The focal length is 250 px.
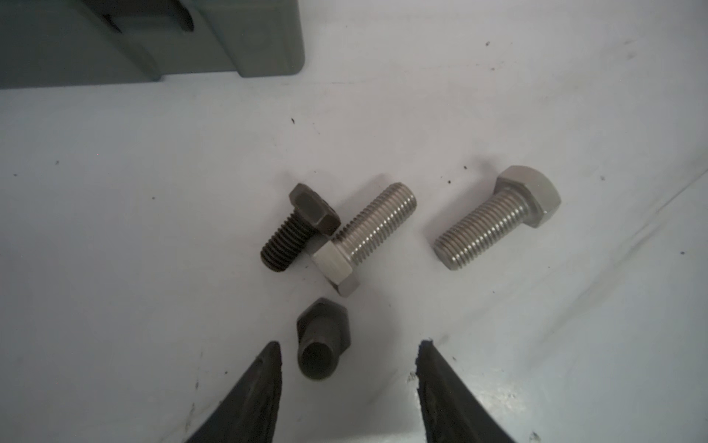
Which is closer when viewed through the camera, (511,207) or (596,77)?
(511,207)

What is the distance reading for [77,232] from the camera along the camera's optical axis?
0.366 feet

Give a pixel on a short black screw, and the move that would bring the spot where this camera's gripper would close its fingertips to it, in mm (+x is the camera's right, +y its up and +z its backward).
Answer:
(299,226), offset (-20, 47, -7)

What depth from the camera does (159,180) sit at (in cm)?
11.6

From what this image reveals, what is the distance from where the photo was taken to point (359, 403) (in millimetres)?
108

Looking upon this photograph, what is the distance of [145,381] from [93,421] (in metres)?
0.024

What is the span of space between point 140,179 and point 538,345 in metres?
0.197

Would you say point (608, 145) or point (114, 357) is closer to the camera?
point (114, 357)

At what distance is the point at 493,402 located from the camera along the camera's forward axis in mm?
110

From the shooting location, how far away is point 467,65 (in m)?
0.130

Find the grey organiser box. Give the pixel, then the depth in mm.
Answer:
[153, 38], 93 mm

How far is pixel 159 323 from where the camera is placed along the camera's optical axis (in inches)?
4.26

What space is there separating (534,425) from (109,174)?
0.219 metres

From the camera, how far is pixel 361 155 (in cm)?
12.1

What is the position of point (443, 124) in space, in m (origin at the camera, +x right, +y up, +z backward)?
(0.047, 0.043, -0.125)

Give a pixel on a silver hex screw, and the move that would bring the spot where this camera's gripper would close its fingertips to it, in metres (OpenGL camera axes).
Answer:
(368, 230), offset (0.008, 0.045, -0.008)

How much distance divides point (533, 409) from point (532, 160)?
0.352ft

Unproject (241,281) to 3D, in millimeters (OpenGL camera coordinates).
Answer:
(-49, -28, -112)

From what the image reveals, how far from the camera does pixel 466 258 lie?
4.09 inches
